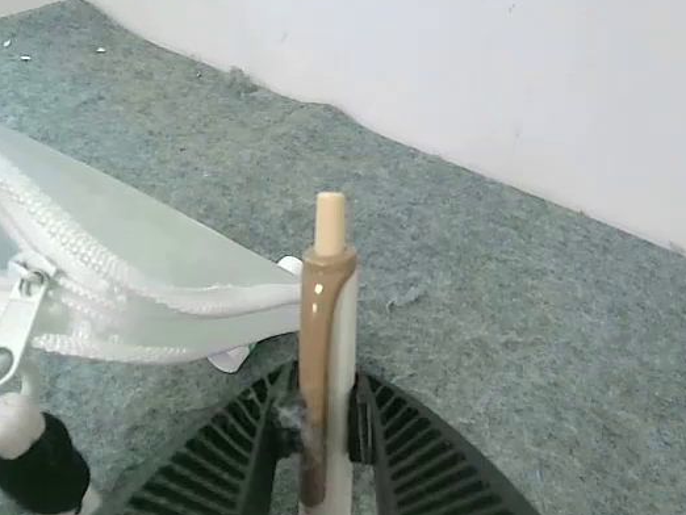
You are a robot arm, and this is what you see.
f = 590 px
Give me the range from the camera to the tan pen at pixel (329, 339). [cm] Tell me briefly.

From the lens, the tan pen at pixel (329, 339) is about 11.5 centimetres away.

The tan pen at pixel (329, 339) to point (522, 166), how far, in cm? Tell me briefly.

Point (522, 166) lies at a distance from the tan pen at pixel (329, 339) of about 35.9 centimetres.

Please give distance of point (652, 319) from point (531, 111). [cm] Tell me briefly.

Between point (652, 319) and point (531, 111), the distance is 16.0 centimetres.

